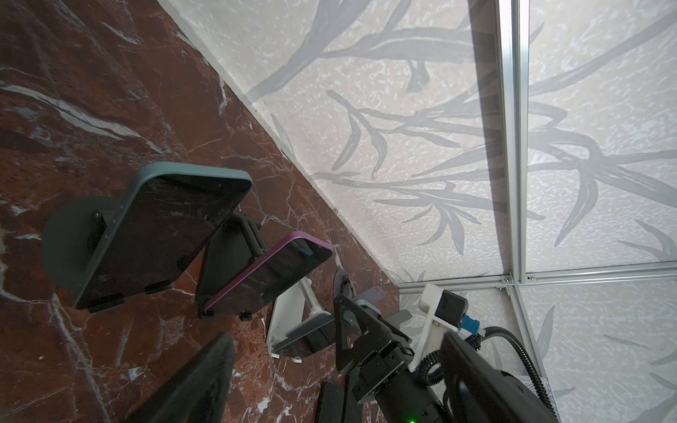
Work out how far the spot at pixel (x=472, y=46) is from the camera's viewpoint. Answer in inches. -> 13.3 in.
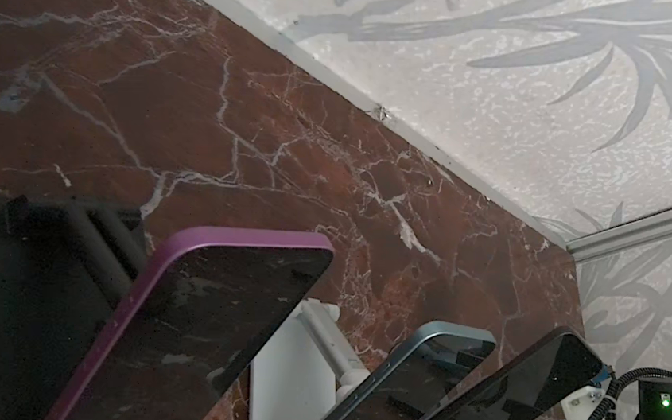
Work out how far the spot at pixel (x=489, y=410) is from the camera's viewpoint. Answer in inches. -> 15.5 in.
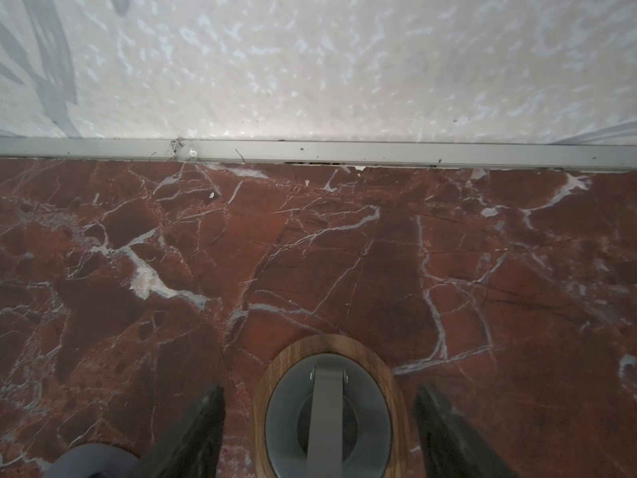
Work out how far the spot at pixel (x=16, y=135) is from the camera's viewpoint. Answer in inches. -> 11.3 in.
